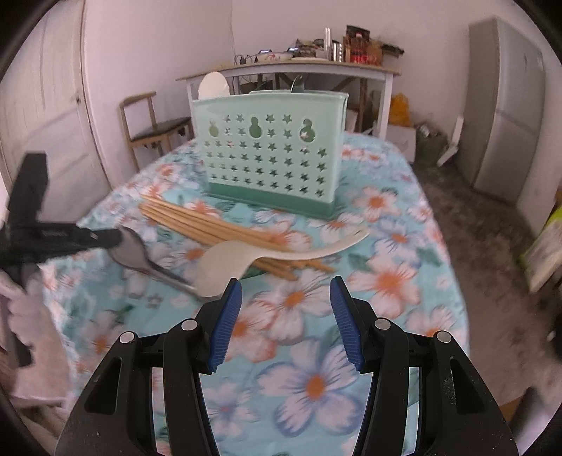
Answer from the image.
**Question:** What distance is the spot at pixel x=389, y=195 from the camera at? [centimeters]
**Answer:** about 26.7 cm

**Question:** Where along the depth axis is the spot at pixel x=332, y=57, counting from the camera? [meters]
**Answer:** about 0.958 m

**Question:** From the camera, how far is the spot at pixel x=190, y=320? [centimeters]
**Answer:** about 7.6 cm

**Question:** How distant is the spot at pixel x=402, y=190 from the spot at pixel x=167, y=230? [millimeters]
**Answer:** about 322 mm

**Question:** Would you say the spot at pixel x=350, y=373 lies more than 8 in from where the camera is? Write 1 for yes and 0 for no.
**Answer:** 0

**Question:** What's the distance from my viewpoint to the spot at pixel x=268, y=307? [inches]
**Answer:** about 6.4 in

